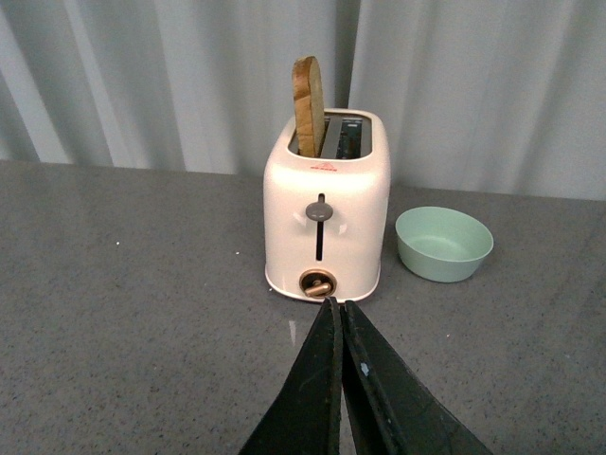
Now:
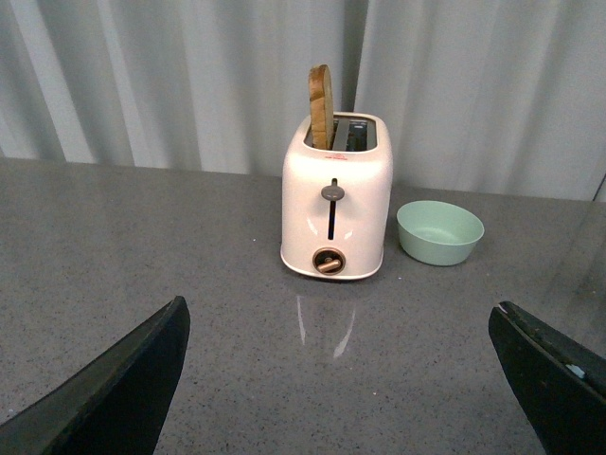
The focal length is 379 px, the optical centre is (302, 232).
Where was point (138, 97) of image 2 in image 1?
[112, 92]
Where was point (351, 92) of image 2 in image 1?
[346, 83]
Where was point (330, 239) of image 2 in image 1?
[319, 260]
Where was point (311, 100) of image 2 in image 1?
[296, 99]
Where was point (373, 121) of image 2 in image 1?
[369, 119]
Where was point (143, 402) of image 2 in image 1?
on the gripper
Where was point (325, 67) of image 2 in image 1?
[312, 60]
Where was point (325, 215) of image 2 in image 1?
[312, 234]
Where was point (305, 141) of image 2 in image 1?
[289, 147]
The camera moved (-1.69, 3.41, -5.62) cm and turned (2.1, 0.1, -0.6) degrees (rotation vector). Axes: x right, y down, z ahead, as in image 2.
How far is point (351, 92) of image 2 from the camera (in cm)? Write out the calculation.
In image 1: (346, 83)
Lens distortion: small
Corrected for the turn = (346, 83) rotated by (-2.1, -0.1, 0.6) degrees = (346, 99)
Shift in y = 99 - 92 = 7 px, too small to triangulate
Estimated depth ~ 67.2 cm
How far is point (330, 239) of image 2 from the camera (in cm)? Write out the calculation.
In image 1: (319, 260)
Lens distortion: small
Corrected for the turn = (319, 260) rotated by (-2.1, -0.1, 0.6) degrees = (318, 274)
Shift in y = 274 - 239 = 35 px
Pixels from centre = 274 - 232 = 42 px
Depth = (focal length * move down - pixels from centre * move ahead) / shift = (379 * 3.41 - 42 * (-5.62)) / 35 = (1292.39 - (-236.04)) / 35 = 1528.43 / 35 = 43.7 cm
